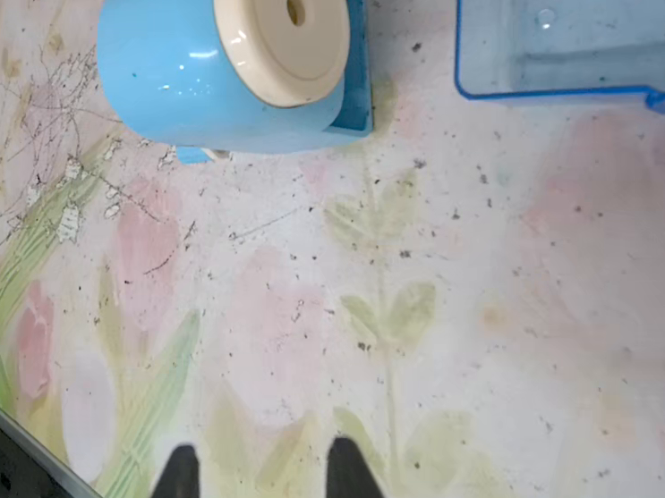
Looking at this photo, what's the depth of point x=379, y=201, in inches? Around 8.5in.
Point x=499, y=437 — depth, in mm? Approximately 197mm.
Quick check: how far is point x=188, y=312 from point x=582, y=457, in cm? That's roughly 16.8cm.
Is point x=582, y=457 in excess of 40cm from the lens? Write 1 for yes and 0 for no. 0
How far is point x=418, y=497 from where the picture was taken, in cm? I'd say 21.5cm.
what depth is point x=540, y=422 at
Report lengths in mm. Its depth is about 190mm.
